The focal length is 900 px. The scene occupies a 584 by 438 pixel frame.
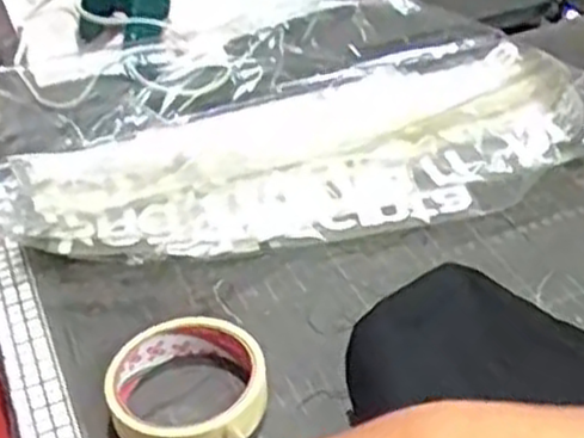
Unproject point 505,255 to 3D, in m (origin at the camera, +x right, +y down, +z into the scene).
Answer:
(0.145, 0.025, 0.611)

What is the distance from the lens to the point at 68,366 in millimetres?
559

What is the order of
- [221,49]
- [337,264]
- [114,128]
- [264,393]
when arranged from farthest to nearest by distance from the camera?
1. [221,49]
2. [114,128]
3. [337,264]
4. [264,393]

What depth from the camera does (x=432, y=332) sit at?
0.519m

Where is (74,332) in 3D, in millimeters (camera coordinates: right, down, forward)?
(-139, 73, 579)

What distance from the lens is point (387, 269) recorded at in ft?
2.003

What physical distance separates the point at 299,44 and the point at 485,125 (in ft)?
0.667

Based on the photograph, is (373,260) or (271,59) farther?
(271,59)

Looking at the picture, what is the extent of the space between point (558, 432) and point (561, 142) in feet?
1.237

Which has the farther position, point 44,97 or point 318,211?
point 44,97

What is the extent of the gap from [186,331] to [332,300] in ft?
0.319

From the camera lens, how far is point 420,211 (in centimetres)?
65.0

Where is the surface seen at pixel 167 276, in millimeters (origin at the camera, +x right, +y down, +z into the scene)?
(-85, 39, 622)

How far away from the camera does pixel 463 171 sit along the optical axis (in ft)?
2.194

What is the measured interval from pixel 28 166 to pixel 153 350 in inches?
8.62

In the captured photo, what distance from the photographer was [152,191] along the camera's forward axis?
65.8cm

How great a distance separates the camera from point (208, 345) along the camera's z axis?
1.804 feet

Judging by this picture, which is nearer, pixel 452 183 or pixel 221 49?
pixel 452 183

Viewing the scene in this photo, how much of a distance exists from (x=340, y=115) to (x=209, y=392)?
280 mm

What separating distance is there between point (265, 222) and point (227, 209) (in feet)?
0.097

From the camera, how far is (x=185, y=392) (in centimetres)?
53.6

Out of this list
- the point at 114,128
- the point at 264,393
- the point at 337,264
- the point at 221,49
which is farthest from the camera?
the point at 221,49

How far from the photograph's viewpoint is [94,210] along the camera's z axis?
0.648 meters
